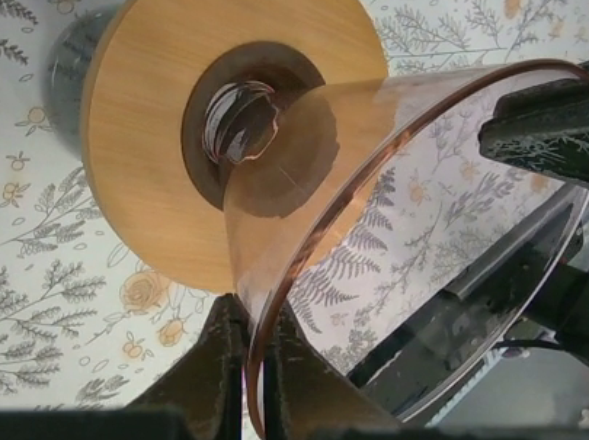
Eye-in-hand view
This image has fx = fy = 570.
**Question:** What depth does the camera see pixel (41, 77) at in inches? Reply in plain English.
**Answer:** The depth is 11.1 inches.

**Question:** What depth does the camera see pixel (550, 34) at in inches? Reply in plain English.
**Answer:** The depth is 19.8 inches.

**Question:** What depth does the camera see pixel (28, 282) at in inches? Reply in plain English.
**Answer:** The depth is 12.1 inches.

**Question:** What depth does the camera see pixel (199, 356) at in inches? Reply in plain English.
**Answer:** The depth is 3.9 inches.

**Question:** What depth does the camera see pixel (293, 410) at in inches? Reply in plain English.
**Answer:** The depth is 3.0 inches.

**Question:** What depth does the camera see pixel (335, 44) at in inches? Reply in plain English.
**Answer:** The depth is 8.0 inches.

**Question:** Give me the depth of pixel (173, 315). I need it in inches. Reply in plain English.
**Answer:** It's roughly 14.4 inches from the lens.

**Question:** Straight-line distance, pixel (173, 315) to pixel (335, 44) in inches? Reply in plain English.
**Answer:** Straight line: 8.9 inches.

